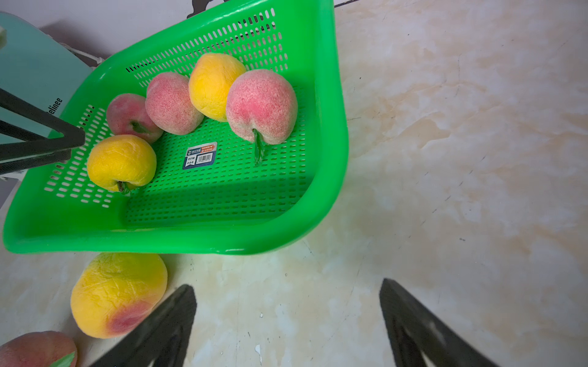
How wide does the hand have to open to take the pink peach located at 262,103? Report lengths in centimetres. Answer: About 7.4 centimetres
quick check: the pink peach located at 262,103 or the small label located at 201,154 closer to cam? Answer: The pink peach
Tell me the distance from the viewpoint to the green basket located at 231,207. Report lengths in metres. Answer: About 0.250 metres
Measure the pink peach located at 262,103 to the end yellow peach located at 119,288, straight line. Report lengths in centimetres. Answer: About 21.0 centimetres
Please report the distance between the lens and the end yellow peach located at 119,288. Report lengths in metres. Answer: About 0.190 metres
